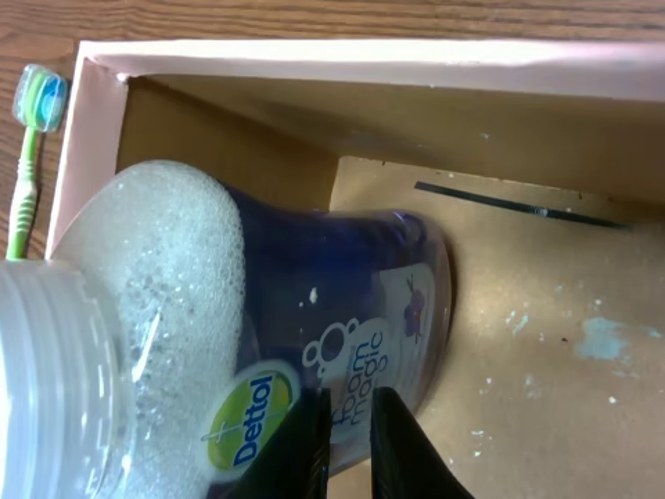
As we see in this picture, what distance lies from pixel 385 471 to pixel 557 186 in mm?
105

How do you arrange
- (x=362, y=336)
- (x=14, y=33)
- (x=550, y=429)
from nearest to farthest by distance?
(x=362, y=336) < (x=550, y=429) < (x=14, y=33)

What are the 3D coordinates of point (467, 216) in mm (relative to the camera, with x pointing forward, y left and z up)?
(151, -46, 11)

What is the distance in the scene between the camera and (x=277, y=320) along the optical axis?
0.307 ft

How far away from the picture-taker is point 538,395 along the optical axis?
0.138 m

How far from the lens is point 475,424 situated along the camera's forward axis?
14.7 centimetres

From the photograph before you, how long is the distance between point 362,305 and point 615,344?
0.253ft

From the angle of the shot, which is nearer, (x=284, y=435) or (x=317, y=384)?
(x=284, y=435)

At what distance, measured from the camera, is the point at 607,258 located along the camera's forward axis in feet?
0.426

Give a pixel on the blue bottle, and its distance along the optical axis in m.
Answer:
[334,326], 0.107 m

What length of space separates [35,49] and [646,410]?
385mm

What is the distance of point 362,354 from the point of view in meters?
0.116

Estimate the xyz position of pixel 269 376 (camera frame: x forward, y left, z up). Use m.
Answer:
(0.093, 0.013, -0.026)

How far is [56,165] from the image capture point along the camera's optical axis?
11.25 inches

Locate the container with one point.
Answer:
(459, 58)

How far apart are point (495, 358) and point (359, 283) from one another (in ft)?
0.203

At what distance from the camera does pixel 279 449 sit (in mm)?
66

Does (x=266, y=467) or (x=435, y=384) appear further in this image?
(x=435, y=384)

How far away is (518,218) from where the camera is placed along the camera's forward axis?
0.468ft
